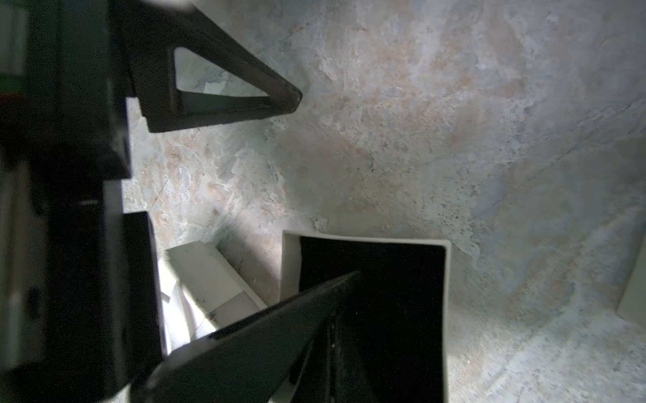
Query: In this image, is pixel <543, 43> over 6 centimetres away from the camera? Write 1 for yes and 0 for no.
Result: 1
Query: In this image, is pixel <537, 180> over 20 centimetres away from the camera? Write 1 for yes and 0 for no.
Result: 0
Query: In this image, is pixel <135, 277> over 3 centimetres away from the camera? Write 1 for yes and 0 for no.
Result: 1
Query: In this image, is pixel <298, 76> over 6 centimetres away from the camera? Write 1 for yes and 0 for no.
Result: 1
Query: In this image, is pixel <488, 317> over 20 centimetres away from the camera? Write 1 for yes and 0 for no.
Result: 0
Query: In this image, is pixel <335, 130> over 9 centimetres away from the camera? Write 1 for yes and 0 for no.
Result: 1
